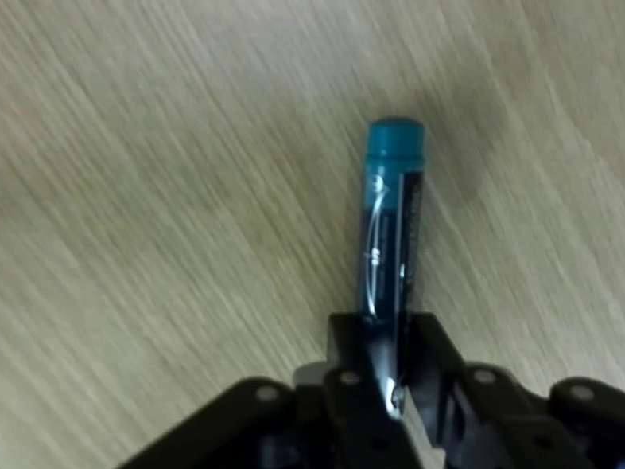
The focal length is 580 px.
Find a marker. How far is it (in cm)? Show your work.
Pixel: (392, 177)
Edges: (359, 264), (414, 269)
Size in pixels = √((414 − 359)² + (269 − 264)²) = 55 px
Physical size ≈ 1.4 cm
Distance = focal length × physical size ÷ size in pixels = 580 × 1.4 ÷ 55 = 14.8 cm
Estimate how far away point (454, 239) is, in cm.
16.6
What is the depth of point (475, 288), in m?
0.17
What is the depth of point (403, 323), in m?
0.16
